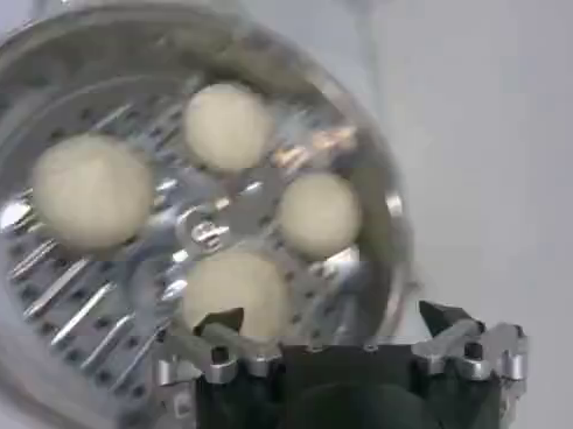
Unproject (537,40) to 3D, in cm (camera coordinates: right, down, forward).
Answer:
(28.8, -20.0, 42.1)

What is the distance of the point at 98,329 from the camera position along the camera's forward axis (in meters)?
0.256

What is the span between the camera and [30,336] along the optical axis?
0.240m

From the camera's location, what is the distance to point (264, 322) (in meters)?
0.278

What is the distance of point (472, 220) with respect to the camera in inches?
19.08

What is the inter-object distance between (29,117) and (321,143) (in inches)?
8.79

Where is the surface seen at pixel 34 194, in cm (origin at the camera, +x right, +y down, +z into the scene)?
(-16.0, -1.3, 25.9)

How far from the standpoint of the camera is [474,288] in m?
0.473

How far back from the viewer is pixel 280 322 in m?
0.291

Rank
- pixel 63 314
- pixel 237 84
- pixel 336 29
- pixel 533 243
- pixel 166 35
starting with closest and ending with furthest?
1. pixel 63 314
2. pixel 166 35
3. pixel 237 84
4. pixel 533 243
5. pixel 336 29

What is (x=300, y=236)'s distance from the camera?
0.332 metres

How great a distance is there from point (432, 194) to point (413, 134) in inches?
4.13

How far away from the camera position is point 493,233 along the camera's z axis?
1.490ft

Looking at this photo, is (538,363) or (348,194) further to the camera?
(538,363)

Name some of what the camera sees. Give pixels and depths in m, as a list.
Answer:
- baozi [320,213]: 0.326 m
- steamer [9,140]: 0.272 m

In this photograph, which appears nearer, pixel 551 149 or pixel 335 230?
pixel 335 230

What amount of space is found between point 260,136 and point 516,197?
1.023 ft

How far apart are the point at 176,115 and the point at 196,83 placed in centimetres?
3.7
